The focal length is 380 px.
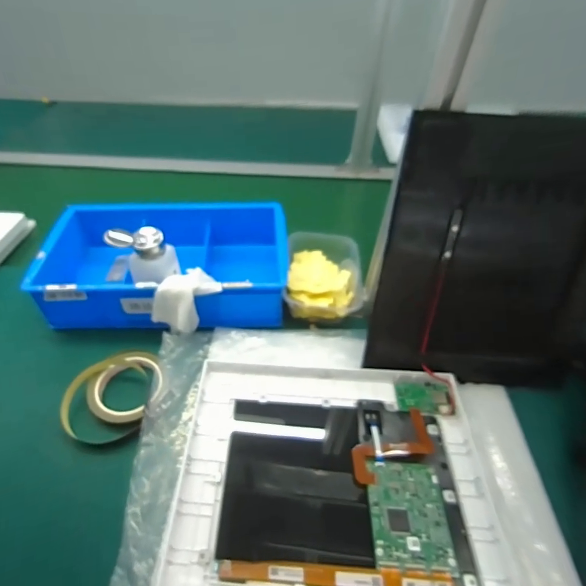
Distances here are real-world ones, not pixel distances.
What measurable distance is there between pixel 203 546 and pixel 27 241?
0.611 metres

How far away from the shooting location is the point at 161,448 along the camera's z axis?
399 millimetres

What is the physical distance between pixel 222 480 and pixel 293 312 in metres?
0.241

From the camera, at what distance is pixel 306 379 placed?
467 mm

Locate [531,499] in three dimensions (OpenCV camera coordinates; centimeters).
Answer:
(23.0, 20.3, 38.4)

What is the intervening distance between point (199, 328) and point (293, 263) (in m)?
0.178

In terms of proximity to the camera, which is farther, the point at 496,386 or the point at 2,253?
the point at 2,253

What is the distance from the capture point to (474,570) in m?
0.338

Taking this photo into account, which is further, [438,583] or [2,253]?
[2,253]

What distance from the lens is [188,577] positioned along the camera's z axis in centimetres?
31.6

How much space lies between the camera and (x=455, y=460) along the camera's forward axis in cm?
41.4

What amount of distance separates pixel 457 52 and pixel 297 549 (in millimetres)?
1299

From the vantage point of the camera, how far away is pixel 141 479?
1.230 ft

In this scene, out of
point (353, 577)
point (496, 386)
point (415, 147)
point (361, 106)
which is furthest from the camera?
point (361, 106)

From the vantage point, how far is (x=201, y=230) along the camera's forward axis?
0.609 m

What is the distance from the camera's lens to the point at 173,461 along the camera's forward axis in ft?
1.288

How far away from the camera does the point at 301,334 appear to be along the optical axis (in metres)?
0.527

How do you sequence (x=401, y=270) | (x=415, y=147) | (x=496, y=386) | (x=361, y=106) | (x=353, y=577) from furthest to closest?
(x=361, y=106) > (x=496, y=386) > (x=401, y=270) > (x=415, y=147) > (x=353, y=577)

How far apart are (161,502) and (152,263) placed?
0.274 meters

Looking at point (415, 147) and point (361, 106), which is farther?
point (361, 106)

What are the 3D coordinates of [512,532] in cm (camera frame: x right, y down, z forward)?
(19.8, 22.0, 35.8)

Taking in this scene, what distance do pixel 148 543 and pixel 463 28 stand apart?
52.8 centimetres

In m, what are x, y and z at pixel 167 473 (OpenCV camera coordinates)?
(-0.135, 0.195, 0.385)
